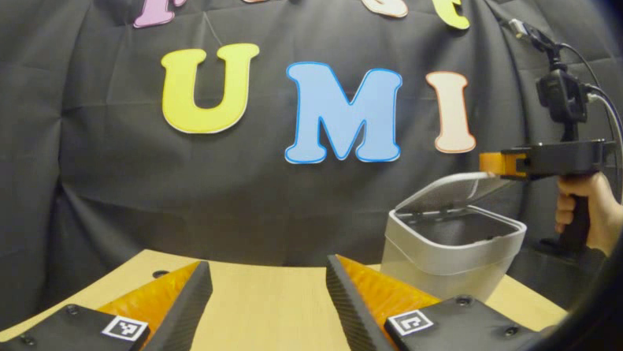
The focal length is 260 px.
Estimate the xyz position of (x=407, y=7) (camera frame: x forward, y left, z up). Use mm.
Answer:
(707, -410, 689)

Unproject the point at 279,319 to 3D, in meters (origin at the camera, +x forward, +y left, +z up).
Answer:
(0.497, 0.055, -0.381)

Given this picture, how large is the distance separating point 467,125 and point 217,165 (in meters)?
0.849

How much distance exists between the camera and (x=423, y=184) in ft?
2.458

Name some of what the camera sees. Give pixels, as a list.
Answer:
- light grey desktop bin (452, 254)

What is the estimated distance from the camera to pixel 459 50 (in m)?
0.741

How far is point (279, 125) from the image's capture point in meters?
0.704

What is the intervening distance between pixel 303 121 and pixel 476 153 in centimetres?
61.9

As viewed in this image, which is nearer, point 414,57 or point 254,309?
point 254,309

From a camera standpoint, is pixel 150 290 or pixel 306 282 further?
pixel 306 282

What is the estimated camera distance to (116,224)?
2.201ft

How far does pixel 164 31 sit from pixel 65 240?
1.047 m

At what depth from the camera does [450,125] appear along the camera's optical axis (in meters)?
0.734

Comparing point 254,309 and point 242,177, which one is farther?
point 242,177

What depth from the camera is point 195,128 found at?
0.673 m

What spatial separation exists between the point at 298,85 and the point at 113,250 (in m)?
0.929

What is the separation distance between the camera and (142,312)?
0.076m

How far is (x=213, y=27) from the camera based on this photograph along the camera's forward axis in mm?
640
